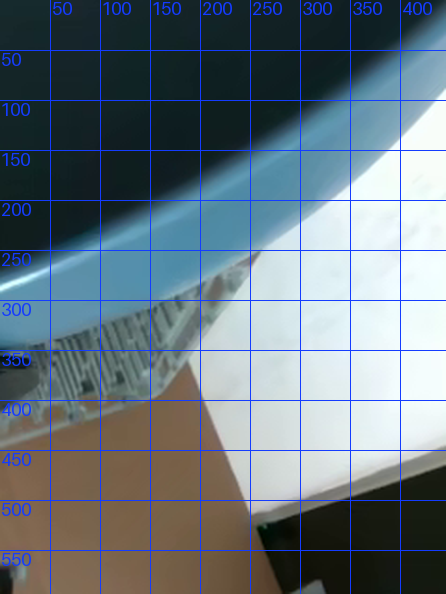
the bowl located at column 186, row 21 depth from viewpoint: 126 mm.
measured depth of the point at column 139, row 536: 1110 mm.
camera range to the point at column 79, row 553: 1067 mm.
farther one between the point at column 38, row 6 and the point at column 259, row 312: The point at column 259, row 312.
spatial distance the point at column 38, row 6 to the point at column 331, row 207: 638 mm.
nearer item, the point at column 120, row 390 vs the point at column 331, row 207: The point at column 331, row 207.
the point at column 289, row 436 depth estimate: 983 mm.
